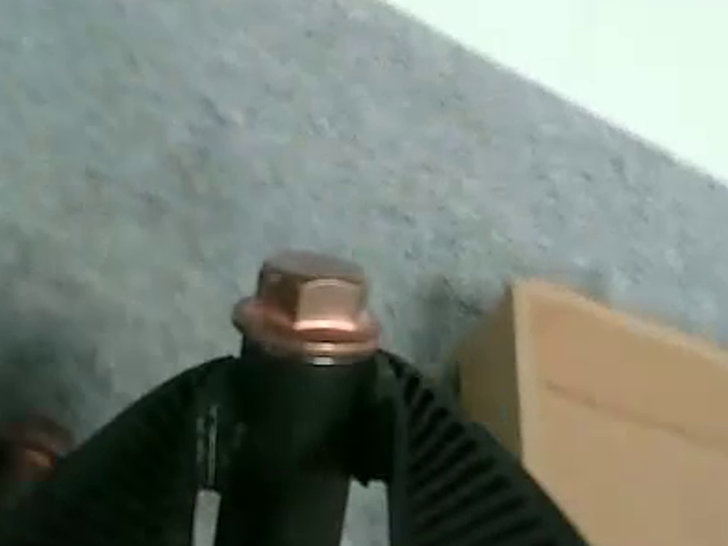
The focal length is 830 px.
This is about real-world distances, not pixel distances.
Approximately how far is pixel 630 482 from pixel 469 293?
0.080 m

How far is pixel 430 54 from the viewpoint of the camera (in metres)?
0.413

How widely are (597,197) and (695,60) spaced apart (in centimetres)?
9.3

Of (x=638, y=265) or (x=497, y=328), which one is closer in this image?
(x=497, y=328)

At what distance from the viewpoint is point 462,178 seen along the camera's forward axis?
1.141 ft

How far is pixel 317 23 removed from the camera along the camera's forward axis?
1.279ft

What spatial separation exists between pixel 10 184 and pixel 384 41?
0.700ft

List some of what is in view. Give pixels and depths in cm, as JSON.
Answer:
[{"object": "copper bolt", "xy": [308, 298], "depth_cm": 11.3}, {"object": "black sleeve", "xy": [288, 482], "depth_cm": 11.9}, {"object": "cardboard box", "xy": [656, 465], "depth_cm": 27.5}]

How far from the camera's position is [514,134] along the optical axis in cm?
39.2

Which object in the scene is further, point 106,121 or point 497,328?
point 106,121

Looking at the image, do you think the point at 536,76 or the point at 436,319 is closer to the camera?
the point at 436,319

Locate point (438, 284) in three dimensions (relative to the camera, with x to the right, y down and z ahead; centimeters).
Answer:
(2.6, 0.4, 29.6)

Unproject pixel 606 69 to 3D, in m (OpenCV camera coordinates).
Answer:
(0.124, -0.104, 0.423)

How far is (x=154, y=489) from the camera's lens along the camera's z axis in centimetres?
9.5

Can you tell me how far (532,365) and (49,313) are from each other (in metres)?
0.130

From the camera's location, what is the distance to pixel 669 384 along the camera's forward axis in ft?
0.898

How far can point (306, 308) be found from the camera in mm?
113

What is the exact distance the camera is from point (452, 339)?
0.916 feet
